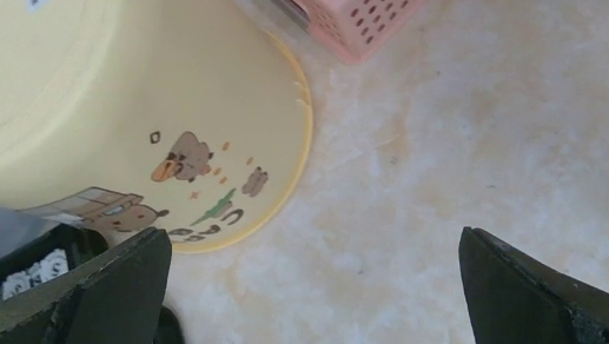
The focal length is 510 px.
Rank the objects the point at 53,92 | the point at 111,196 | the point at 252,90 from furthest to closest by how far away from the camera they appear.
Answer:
the point at 252,90 → the point at 111,196 → the point at 53,92

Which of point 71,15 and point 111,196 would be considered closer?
point 71,15

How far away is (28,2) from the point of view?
28.7 centimetres

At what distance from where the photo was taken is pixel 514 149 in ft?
1.36

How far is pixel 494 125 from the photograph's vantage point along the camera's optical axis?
42.3cm

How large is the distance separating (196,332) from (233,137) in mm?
216

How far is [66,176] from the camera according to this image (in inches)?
11.17

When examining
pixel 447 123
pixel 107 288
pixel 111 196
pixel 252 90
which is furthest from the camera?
pixel 447 123

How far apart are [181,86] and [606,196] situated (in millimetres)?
321

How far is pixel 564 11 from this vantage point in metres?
0.42

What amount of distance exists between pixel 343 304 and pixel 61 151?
0.26 m

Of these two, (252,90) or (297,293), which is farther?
(297,293)

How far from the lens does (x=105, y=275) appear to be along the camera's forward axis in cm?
10.6

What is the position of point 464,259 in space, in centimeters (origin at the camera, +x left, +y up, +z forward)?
(-4.5, -2.5, 14.3)

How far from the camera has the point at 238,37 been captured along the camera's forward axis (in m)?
0.37

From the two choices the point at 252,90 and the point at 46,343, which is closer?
the point at 46,343

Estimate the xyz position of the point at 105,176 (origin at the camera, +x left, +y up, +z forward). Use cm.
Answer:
(11.6, -0.2, 29.7)

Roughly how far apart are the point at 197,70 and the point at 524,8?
294 mm

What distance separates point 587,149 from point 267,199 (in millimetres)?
262

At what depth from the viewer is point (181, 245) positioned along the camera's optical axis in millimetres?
458

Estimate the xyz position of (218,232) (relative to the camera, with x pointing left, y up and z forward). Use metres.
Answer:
(0.074, -0.052, 0.440)

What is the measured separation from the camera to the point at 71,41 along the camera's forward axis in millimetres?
268

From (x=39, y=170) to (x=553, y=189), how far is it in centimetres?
36.0
